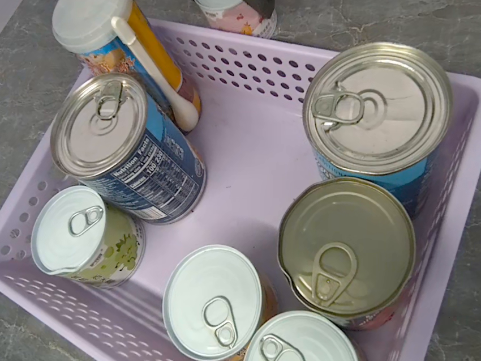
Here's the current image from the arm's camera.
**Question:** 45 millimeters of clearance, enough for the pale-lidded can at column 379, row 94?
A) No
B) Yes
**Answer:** A

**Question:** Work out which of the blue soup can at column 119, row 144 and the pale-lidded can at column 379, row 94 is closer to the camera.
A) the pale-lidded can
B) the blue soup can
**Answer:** A

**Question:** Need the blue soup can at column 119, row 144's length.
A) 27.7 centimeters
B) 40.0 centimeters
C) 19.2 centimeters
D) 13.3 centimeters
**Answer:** D

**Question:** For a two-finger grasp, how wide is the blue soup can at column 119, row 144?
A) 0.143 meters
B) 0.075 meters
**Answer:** B

